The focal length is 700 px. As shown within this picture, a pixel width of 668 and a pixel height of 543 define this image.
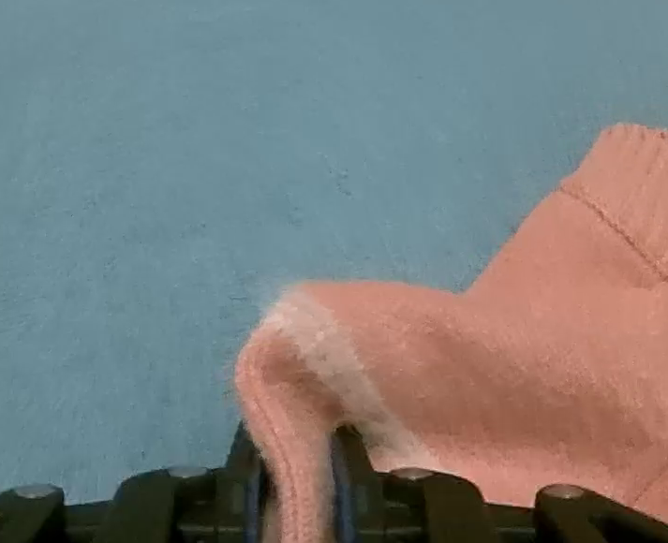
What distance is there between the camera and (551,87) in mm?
242

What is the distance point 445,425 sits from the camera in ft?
0.451

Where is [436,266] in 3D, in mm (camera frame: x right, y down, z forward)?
(28, -1, 189)

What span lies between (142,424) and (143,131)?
3.54 inches

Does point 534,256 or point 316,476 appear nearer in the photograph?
point 316,476

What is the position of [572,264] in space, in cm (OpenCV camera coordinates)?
(6.5, -0.2, 18.2)

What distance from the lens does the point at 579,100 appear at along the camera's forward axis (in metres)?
0.242

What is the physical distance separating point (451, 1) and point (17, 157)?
17.5 cm

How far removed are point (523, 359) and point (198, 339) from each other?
3.01 inches

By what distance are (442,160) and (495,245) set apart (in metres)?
0.033

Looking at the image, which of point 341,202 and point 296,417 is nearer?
point 296,417

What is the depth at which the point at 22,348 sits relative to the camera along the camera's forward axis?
0.154 m

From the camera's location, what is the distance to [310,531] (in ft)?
0.369

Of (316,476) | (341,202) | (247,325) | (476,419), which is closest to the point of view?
(316,476)

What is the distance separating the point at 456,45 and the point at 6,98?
0.520 ft

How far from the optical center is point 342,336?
5.10 inches

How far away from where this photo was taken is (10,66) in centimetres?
20.2

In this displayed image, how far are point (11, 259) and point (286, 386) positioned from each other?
87 millimetres

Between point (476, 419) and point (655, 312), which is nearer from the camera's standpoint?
point (476, 419)

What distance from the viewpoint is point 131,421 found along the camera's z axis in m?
0.151

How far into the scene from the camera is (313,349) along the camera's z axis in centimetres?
12.9

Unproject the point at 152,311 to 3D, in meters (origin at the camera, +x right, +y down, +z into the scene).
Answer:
(-0.045, 0.010, 0.167)

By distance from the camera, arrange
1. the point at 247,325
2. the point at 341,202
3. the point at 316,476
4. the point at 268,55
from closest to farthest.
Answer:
the point at 316,476, the point at 247,325, the point at 341,202, the point at 268,55
